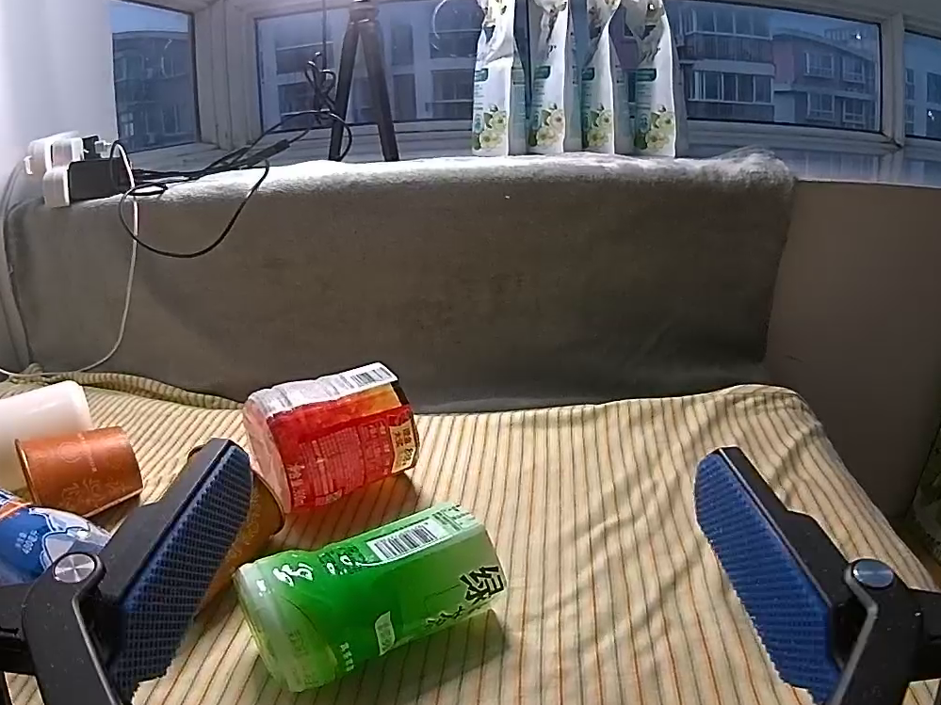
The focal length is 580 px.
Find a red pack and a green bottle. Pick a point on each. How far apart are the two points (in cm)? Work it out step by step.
Red pack: pixel (332, 435), depth ≈ 33.1 cm
Green bottle: pixel (332, 609), depth ≈ 21.1 cm
Difference across the image ≈ 5.3 cm
Depth difference = 33.1 - 21.1 = 12.0 cm
Distance = √(difference across the image² + depth difference²) = √(5.3² + 12.0²) = 13.1 cm
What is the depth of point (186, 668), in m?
0.218
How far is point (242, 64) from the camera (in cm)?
118.4
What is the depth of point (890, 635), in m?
0.050
